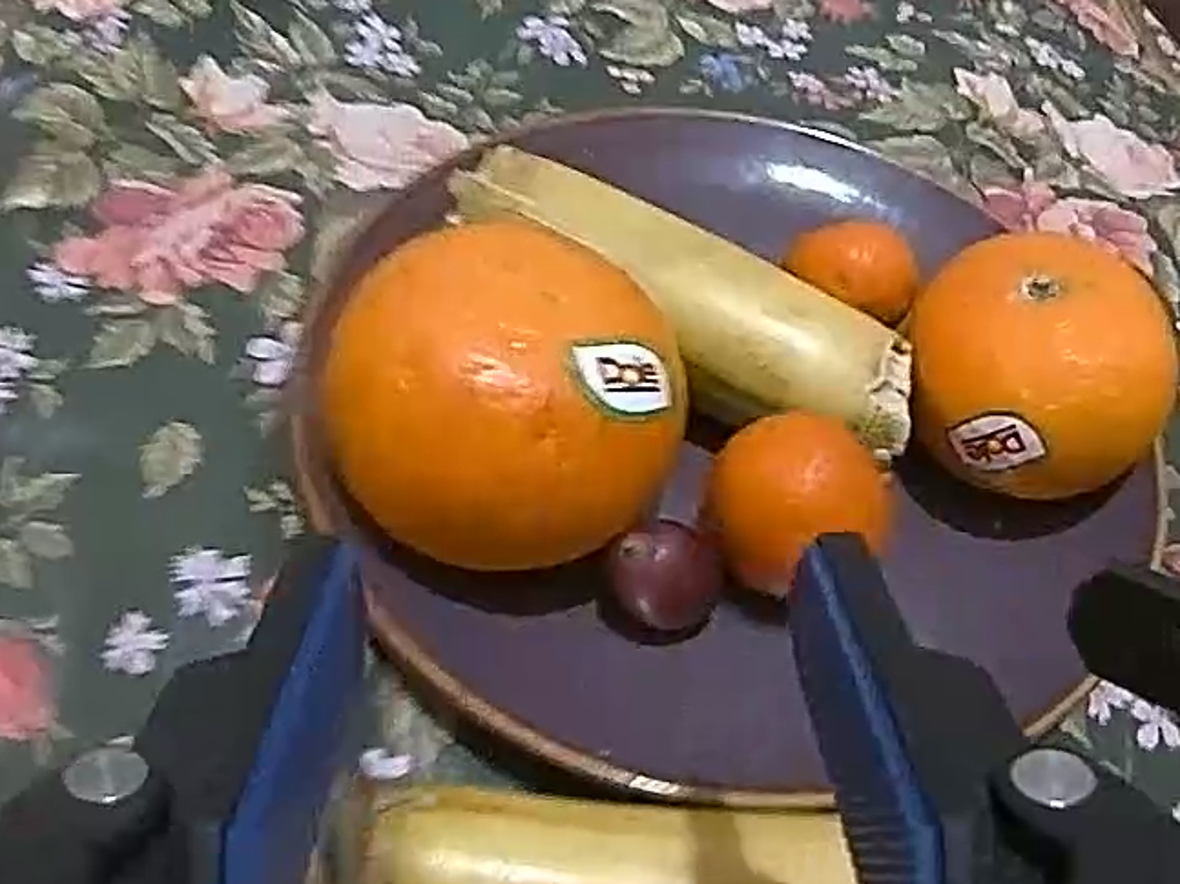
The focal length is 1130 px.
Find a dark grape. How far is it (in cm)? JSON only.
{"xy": [662, 576], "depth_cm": 19.8}
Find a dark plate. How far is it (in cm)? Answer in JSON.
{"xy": [1027, 598], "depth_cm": 21.8}
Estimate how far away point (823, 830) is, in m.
0.160
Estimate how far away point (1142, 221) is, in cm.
33.2
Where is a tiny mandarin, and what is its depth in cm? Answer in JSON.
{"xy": [854, 272], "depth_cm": 25.1}
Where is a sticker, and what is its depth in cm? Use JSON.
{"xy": [622, 380], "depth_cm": 19.1}
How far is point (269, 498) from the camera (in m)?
0.213
